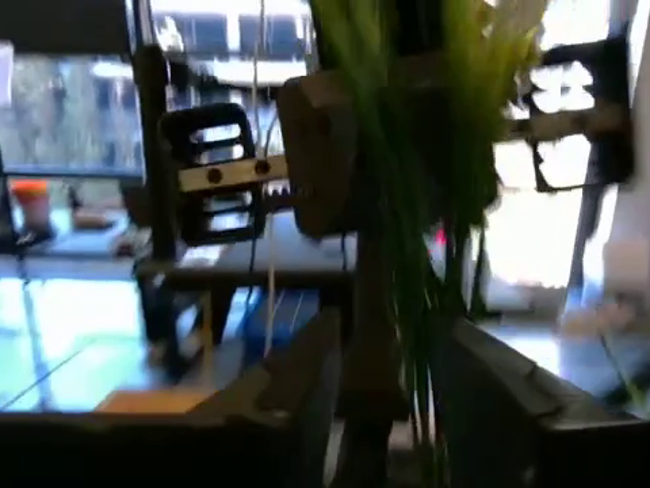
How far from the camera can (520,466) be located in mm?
60

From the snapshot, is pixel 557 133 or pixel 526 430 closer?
pixel 526 430

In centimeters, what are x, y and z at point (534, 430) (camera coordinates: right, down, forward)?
(2.8, 2.5, 5.6)

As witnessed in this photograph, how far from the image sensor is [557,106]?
0.173 meters

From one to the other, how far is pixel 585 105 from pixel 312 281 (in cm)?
72.7

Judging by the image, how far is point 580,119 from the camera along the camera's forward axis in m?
0.172

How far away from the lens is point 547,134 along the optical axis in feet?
0.569

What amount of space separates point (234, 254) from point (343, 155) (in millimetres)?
833

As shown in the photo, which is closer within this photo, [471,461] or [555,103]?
[471,461]

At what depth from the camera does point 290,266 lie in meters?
0.896

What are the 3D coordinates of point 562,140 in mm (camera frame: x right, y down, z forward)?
(97, -42, 174)

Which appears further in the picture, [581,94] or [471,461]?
[581,94]

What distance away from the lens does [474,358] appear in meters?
0.076

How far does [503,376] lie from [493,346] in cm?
1.2

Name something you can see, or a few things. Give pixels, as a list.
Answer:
- stalks (405, 271)

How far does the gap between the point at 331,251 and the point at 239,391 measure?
90.2 centimetres

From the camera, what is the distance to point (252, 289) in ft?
2.992

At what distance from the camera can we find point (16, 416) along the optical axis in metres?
0.036
